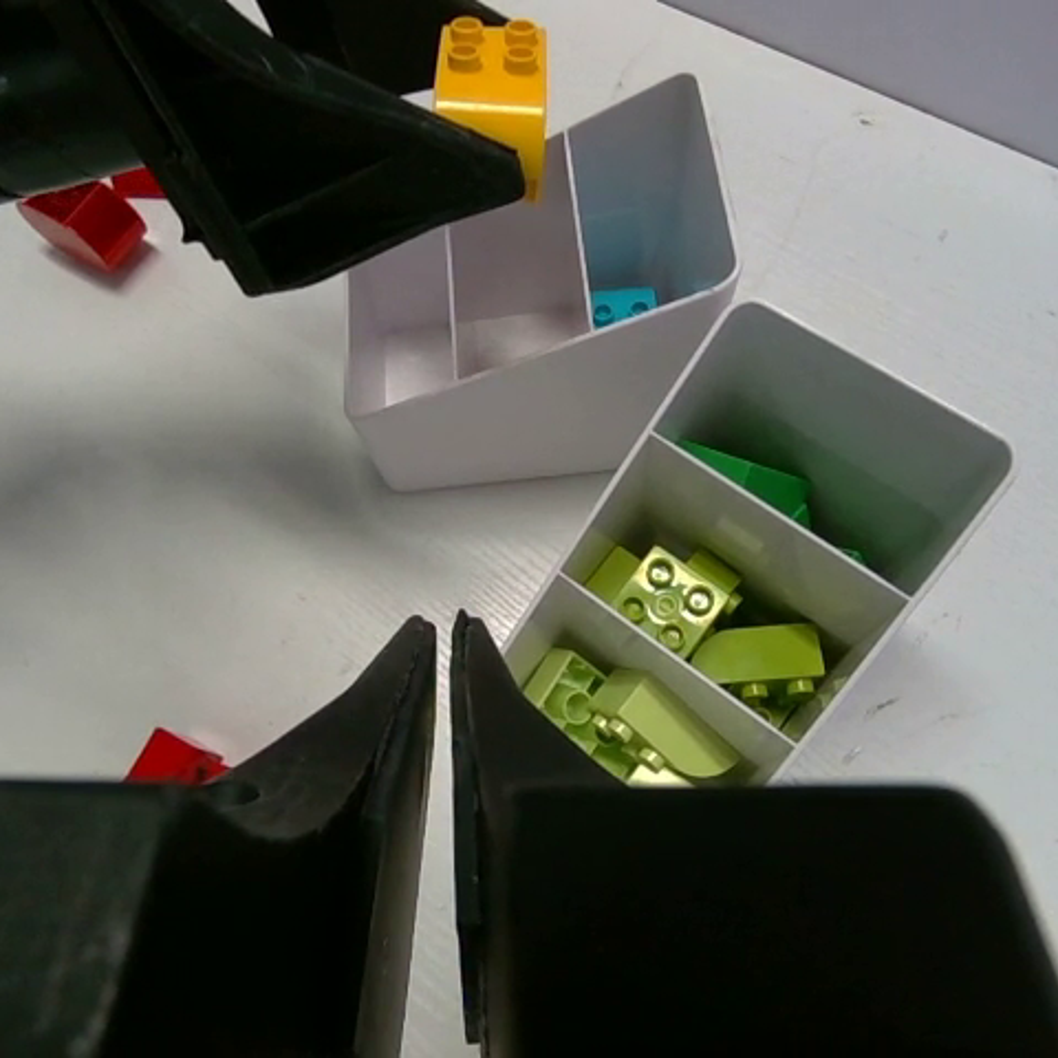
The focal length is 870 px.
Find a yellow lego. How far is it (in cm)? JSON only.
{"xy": [492, 71], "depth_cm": 24.3}
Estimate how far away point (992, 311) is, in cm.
40.6
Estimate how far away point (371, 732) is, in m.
0.095
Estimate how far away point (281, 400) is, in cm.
43.3
